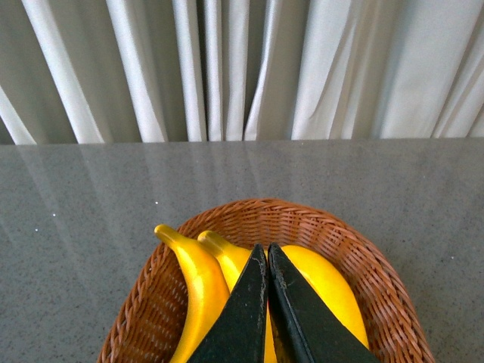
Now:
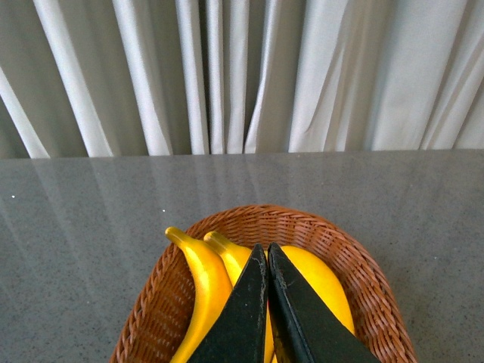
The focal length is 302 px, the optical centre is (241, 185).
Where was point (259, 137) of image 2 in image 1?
[259, 123]
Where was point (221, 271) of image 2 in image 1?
[217, 275]
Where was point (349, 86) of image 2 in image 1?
[358, 68]
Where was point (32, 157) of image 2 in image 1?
[16, 143]
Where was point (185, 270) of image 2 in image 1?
[177, 272]
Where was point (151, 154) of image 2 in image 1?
[144, 140]
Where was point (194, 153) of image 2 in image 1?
[191, 139]
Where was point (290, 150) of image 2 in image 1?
[293, 137]
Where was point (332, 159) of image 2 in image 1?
[338, 147]
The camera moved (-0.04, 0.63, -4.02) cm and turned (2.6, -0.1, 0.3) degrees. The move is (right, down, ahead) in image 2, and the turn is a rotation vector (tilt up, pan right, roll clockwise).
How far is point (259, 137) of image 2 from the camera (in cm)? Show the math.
In image 1: (259, 123)
Lens distortion: small
Corrected for the turn = (259, 123) rotated by (-2.6, 0.1, -0.3) degrees = (259, 137)
Shift in x = 259 - 259 = 0 px, too small to triangulate
Depth ≈ 65.8 cm
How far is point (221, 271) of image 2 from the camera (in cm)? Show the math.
In image 1: (217, 275)
Lens distortion: small
Corrected for the turn = (217, 275) rotated by (-2.6, 0.1, -0.3) degrees = (218, 290)
Shift in y = 290 - 271 = 19 px
Pixels from centre = 290 - 185 = 105 px
Depth = (focal length · move down - pixels from centre · move ahead) / shift = (302 · 0.63 - 105 · (-4.02)) / 19 = (190.26 - (-422.1)) / 19 = 612.36 / 19 = 32.2 cm
